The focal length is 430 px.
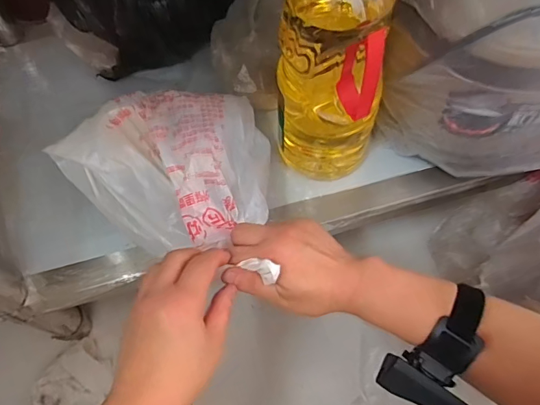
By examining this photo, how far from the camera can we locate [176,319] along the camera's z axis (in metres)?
0.300

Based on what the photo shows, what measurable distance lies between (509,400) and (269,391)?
328 mm

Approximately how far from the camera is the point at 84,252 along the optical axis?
503mm

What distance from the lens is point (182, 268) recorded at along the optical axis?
33.3cm

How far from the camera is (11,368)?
2.088 ft

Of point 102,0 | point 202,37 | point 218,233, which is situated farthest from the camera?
point 202,37

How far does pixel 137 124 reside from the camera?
0.438 metres

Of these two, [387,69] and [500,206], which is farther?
[500,206]

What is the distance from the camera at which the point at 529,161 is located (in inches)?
17.71

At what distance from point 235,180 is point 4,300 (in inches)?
11.18

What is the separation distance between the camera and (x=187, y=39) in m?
0.560

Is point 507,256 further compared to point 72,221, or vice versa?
point 72,221

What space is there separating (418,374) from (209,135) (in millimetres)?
281

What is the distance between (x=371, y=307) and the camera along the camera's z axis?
1.192 ft

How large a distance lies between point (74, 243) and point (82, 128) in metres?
0.150

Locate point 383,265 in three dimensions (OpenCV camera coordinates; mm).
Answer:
(99, 55, 375)

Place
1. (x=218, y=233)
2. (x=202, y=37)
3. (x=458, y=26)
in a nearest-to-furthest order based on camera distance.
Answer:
(x=458, y=26) → (x=218, y=233) → (x=202, y=37)

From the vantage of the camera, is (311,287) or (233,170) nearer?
(311,287)

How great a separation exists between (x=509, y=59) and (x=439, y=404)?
0.284 meters

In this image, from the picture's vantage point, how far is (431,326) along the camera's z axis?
1.136 ft

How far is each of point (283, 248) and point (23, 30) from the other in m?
0.602

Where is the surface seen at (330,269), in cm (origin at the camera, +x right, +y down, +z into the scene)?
(5.2, 5.8, 37.2)

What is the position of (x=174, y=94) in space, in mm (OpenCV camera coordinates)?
(-100, -113, 449)
